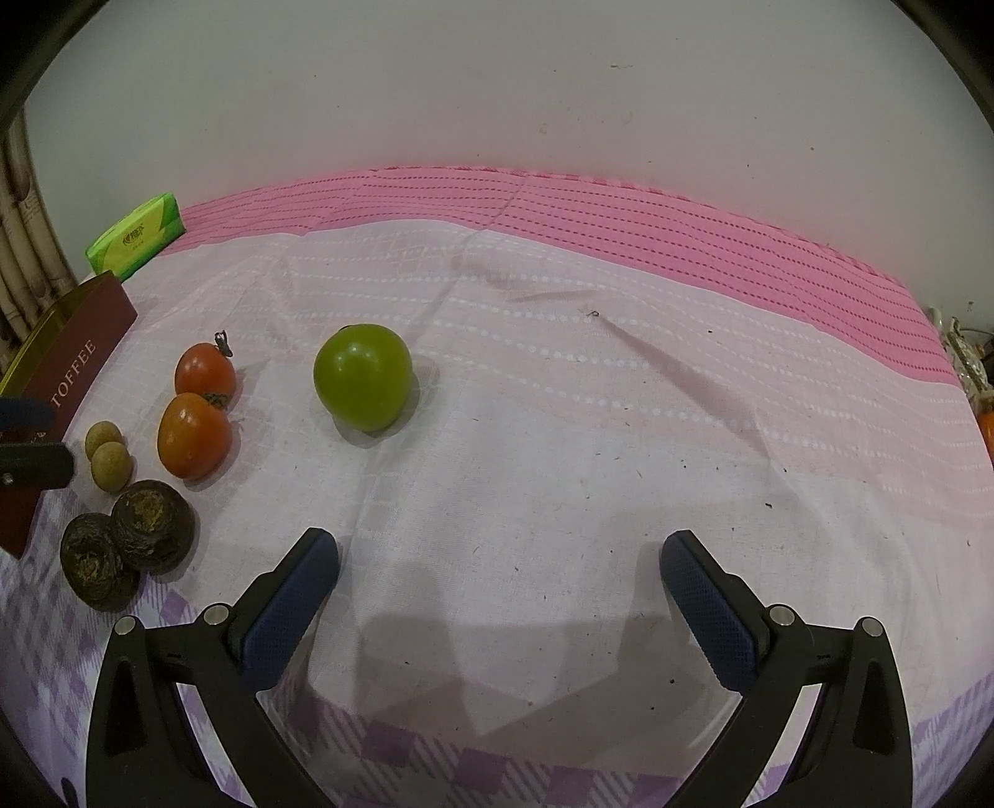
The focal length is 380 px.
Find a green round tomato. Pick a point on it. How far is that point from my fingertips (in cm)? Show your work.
Where the fingertips would meet: at (501, 527), depth: about 12.9 cm
Green round tomato: at (364, 366), depth: about 11.7 cm
Ahead = object depth - fingertip depth = 11.7 - 12.9 = -1.2 cm
Right of the fingertips: about -4.4 cm
Down from the fingertips: about -5.4 cm
Total distance = sqrt(ahead^2 + right^2 + down^2) = sqrt((-1.2)^2 + (-4.4)^2 + (-5.4)^2) = 7.1 cm
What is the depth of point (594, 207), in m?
0.261
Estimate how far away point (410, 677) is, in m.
0.087
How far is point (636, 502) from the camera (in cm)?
11.9
